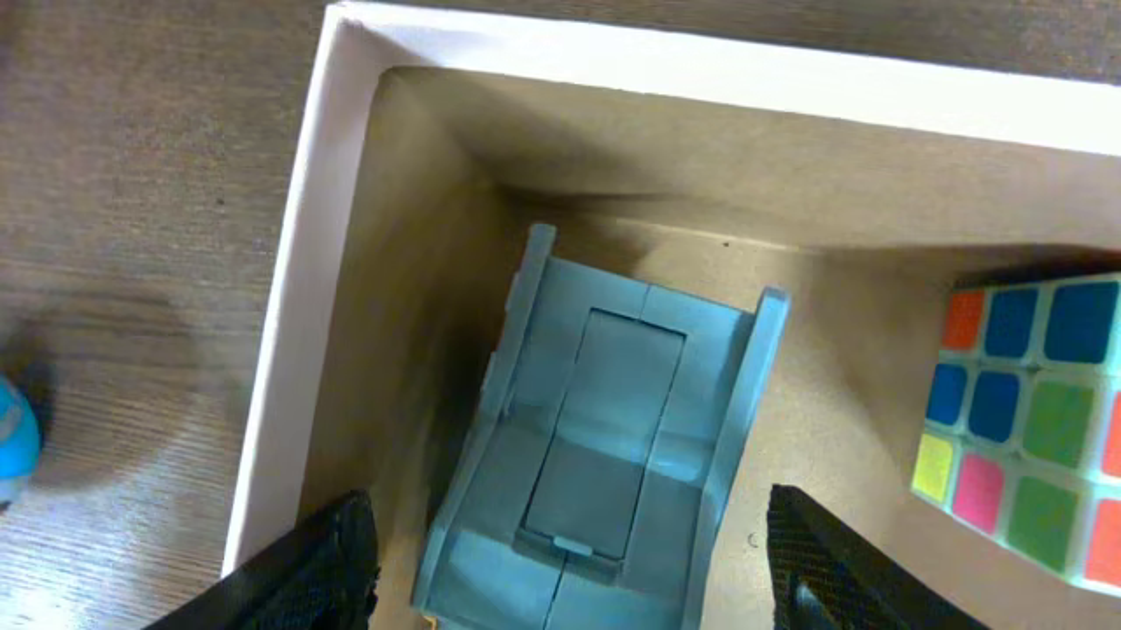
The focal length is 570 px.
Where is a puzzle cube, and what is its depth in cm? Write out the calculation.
Location: (1072, 420)
Opposite edges: (1070, 473), (1076, 374)
Size in pixels = sqrt((1076 - 1070)^2 + (473 - 374)^2) = 99 px
Physical size: about 2.0 cm
Depth = focal length * physical size / size in pixels = 570 * 2.0 / 99 = 11.5 cm
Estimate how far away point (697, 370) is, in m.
0.102
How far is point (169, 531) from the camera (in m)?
0.185
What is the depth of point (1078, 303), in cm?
11.6
